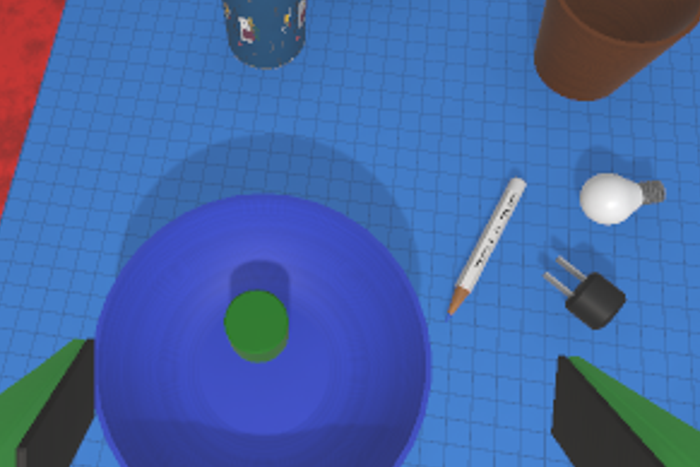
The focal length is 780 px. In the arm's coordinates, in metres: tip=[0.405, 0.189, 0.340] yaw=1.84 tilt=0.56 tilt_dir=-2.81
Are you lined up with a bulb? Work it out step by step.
Bulb: pixel (617, 198)
Going straight down, the gripper lands at: (307, 460)
Gap right in the picture ≈ 0.176 m
Gap up in the picture ≈ 0.144 m
Picture right, in the arm's axes = (cos(yaw), sin(yaw)) = (cos(1.84), sin(1.84)) = (-0.266, 0.964)
Picture up, in the arm's axes = (-sin(yaw), cos(yaw)) = (-0.964, -0.266)
Move = gap right · picture right + gap up · picture up = 0.176 · (-0.266, 0.964) + 0.144 · (-0.964, -0.266) = (-0.186, 0.131) m
New position = tip + move = (0.405, 0.189) + (-0.186, 0.131) = (0.219, 0.320) m
Distance to move = √((-0.186)² + 0.131²) = 0.228 m
Lined up (within 0.02 m)? 0.228 ≥ 0.02, so no
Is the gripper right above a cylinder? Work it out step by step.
Cylinder: pixel (256, 326)
Going straight down, the gripper lands at: (307, 460)
Gap right in the picture ≈ -0.029 m
Gap up in the picture ≈ 0.065 m
Picture right, in the arm's axes = (cos(yaw), sin(yaw)) = (cos(1.84), sin(1.84)) = (-0.266, 0.964)
Picture up, in the arm's axes = (-sin(yaw), cos(yaw)) = (-0.964, -0.266)
Move = gap right · picture right + gap up · picture up = -0.029 · (-0.266, 0.964) + 0.065 · (-0.964, -0.266) = (-0.055, -0.045) m
New position = tip + move = (0.405, 0.189) + (-0.055, -0.045) = (0.350, 0.144) m
Distance to move = √((-0.055)² + (-0.045)²) = 0.071 m
Lined up (within 0.02 m)? 0.071 ≥ 0.02, so no
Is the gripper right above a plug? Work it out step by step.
Plug: pixel (590, 297)
Going straight down, the gripper lands at: (307, 460)
Gap right in the picture ≈ 0.155 m
Gap up in the picture ≈ 0.088 m
Picture right, in the arm's axes = (cos(yaw), sin(yaw)) = (cos(1.84), sin(1.84)) = (-0.266, 0.964)
Picture up, in the arm's axes = (-sin(yaw), cos(yaw)) = (-0.964, -0.266)
Move = gap right · picture right + gap up · picture up = 0.155 · (-0.266, 0.964) + 0.088 · (-0.964, -0.266) = (-0.126, 0.126) m
New position = tip + move = (0.405, 0.189) + (-0.126, 0.126) = (0.279, 0.315) m
Distance to move = √((-0.126)² + 0.126²) = 0.178 m
Lined up (within 0.02 m)? 0.178 ≥ 0.02, so no
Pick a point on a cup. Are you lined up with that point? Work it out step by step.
Cup: pixel (614, 1)
Going straight down, the gripper lands at: (307, 460)
Gap right in the picture ≈ 0.193 m
Gap up in the picture ≈ 0.280 m
Picture right, in the arm's axes = (cos(yaw), sin(yaw)) = (cos(1.84), sin(1.84)) = (-0.266, 0.964)
Picture up, in the arm's axes = (-sin(yaw), cos(yaw)) = (-0.964, -0.266)
Move = gap right · picture right + gap up · picture up = 0.193 · (-0.266, 0.964) + 0.280 · (-0.964, -0.266) = (-0.321, 0.112) m
New position = tip + move = (0.405, 0.189) + (-0.321, 0.112) = (0.084, 0.301) m
Distance to move = √((-0.321)² + 0.112²) = 0.340 m
Lined up (within 0.02 m)? 0.340 ≥ 0.02, so no
